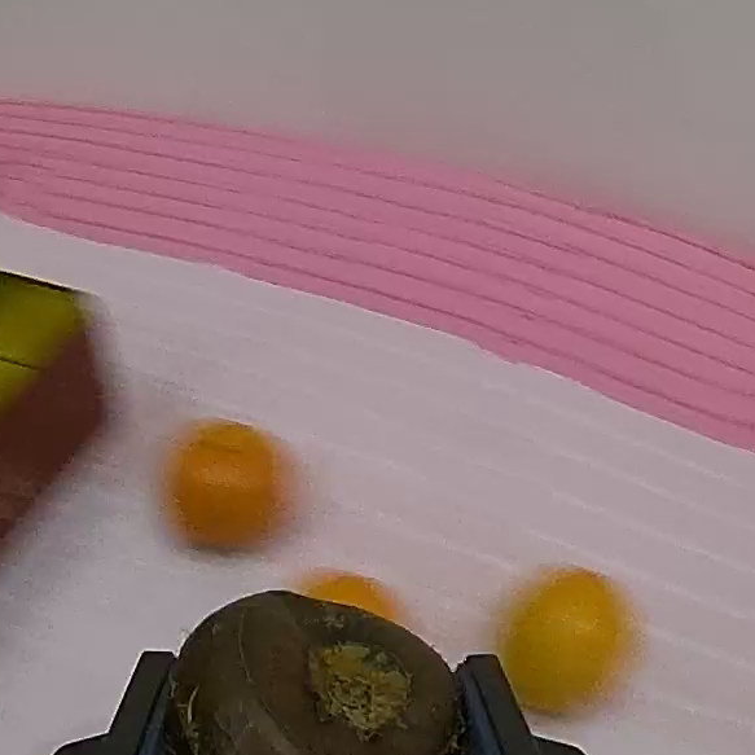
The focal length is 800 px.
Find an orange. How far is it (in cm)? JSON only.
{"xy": [225, 473], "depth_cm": 23.4}
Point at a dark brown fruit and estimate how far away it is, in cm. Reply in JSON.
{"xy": [311, 712], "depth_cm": 9.7}
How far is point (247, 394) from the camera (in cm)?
30.1
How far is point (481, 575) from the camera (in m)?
0.241
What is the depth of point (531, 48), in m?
0.352
